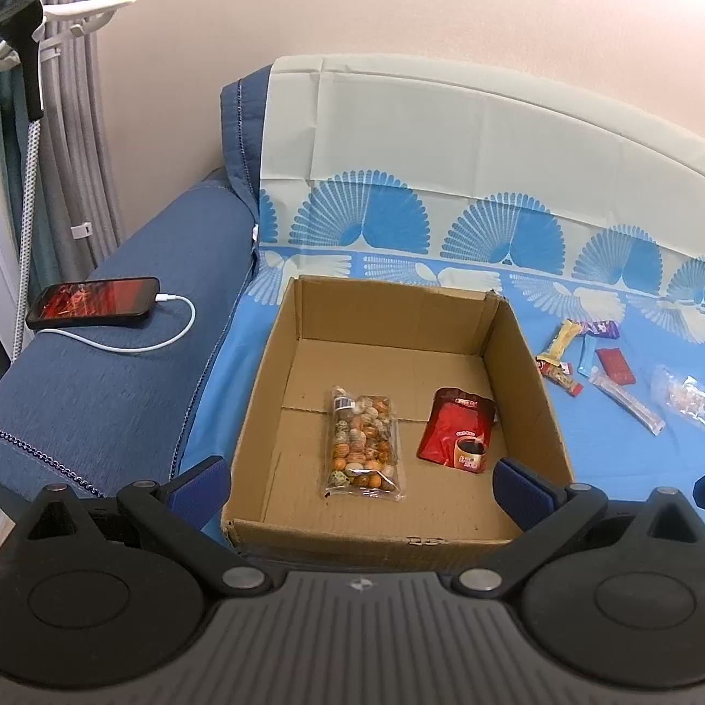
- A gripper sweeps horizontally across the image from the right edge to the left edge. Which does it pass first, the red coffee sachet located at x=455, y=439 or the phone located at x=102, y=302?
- The red coffee sachet
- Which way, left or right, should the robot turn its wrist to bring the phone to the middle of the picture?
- Left
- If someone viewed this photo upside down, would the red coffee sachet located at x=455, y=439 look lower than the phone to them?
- No
